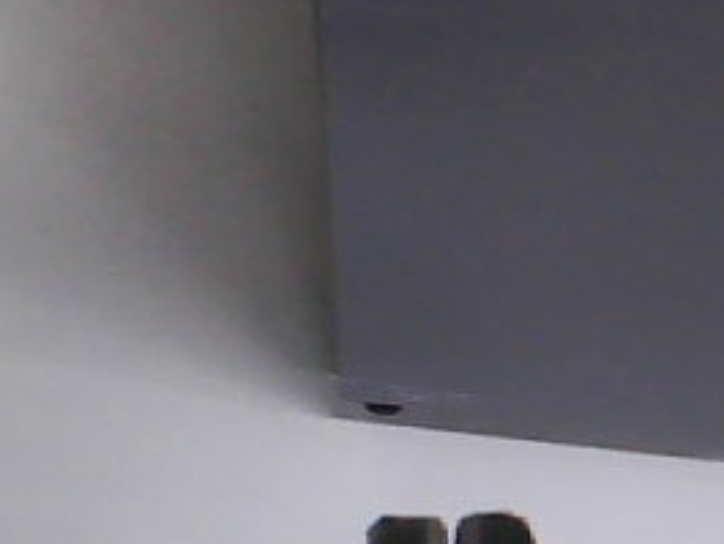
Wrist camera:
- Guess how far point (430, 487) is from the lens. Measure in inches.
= 24.1
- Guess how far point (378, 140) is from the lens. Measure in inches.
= 34.1
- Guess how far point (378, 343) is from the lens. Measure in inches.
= 39.3
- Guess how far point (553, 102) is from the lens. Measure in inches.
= 30.0
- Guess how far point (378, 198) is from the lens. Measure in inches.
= 35.8
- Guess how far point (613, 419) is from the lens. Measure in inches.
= 41.5
